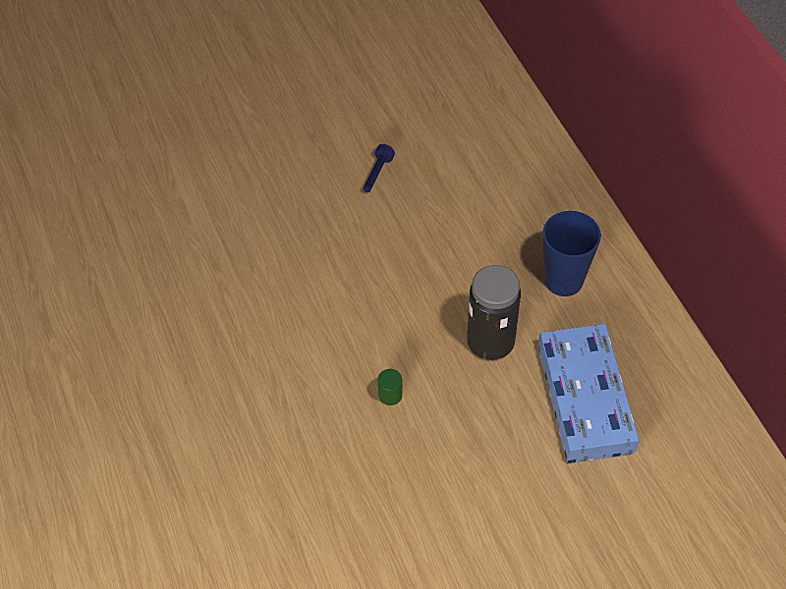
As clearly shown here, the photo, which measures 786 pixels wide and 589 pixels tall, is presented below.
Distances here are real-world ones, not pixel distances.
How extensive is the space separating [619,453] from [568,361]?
0.13 m

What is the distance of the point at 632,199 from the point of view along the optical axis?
2.33m

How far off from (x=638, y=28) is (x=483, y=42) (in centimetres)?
30.4

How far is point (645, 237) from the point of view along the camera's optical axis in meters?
2.33

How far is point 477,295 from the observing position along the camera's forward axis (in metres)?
1.51

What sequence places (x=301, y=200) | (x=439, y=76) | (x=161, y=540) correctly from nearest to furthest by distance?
(x=161, y=540) < (x=301, y=200) < (x=439, y=76)

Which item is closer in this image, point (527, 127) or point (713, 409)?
point (713, 409)

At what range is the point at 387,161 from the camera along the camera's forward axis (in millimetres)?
1804

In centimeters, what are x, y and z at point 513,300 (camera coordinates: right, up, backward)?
(15.0, -0.8, -151.2)

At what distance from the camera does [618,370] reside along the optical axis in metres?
1.56

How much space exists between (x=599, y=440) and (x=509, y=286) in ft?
0.73

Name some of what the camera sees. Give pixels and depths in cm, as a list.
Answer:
- cup (569, 240): 165.6 cm
- cylinder (390, 387): 155.0 cm

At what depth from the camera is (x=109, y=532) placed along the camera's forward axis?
149.3 centimetres

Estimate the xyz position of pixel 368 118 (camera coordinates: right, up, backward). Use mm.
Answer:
(-37, 269, -1858)

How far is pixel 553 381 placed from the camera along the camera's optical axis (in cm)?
155.4

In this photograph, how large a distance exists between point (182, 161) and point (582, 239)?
609 mm

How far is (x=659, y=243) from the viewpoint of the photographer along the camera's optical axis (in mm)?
2282

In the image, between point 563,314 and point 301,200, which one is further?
point 301,200
